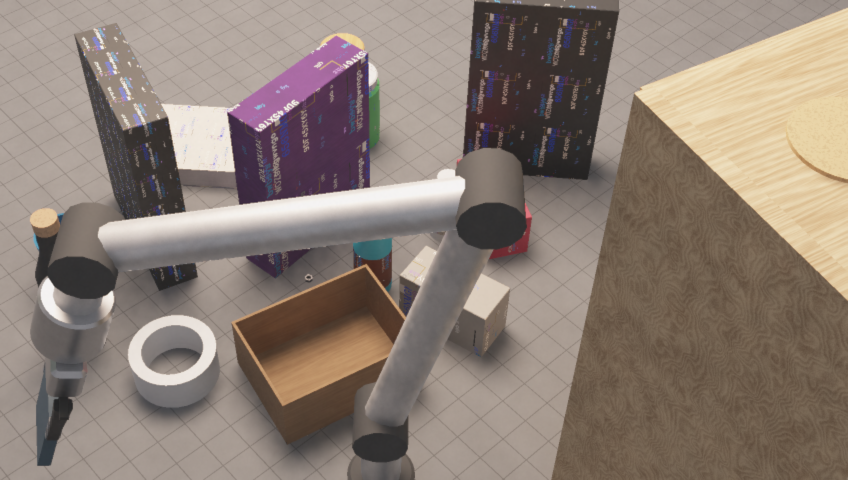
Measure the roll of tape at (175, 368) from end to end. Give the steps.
Physical size ≈ 11.4 cm
Endpoints: (165, 317), (183, 405)
Size in the image = √((183 − 165)² + (405 − 317)²) = 90 px
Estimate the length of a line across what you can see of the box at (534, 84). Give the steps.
Physical size ≈ 18.5 cm
Endpoints: (468, 80), (603, 90)
Size in the image = √((603 − 468)² + (90 − 80)²) = 135 px
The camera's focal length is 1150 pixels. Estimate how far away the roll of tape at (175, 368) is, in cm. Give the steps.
Depth = focal length × physical size / size in the image = 1150 × 11.4 / 90 = 145.7 cm
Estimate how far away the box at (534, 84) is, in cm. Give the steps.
Depth = focal length × physical size / size in the image = 1150 × 18.5 / 135 = 157.6 cm
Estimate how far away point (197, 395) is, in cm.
141.1
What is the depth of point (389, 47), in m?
1.890
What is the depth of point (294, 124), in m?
1.403
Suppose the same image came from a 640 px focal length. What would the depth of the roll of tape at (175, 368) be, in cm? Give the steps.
Depth = focal length × physical size / size in the image = 640 × 11.4 / 90 = 81.1 cm
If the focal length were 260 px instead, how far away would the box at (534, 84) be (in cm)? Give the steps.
Depth = focal length × physical size / size in the image = 260 × 18.5 / 135 = 35.6 cm
